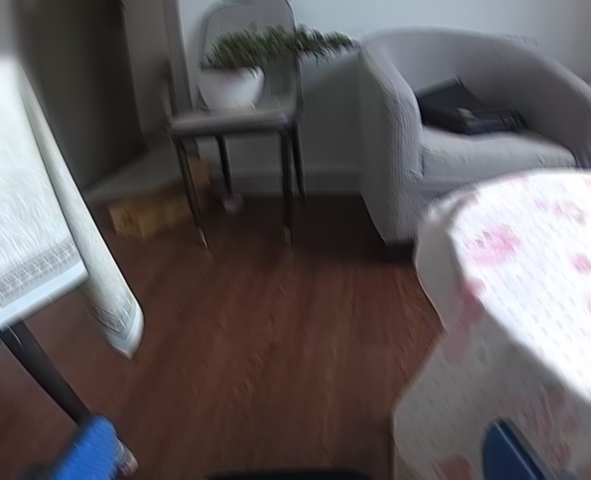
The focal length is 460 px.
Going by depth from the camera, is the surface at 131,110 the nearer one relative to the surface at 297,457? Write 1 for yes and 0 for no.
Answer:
0
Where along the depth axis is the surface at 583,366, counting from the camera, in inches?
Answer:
8.4
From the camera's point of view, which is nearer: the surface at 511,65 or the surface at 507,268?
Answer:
surface at 507,268
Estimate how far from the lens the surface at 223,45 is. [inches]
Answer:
52.9
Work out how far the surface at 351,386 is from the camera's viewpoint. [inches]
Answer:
36.0
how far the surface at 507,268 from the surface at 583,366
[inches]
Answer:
4.4
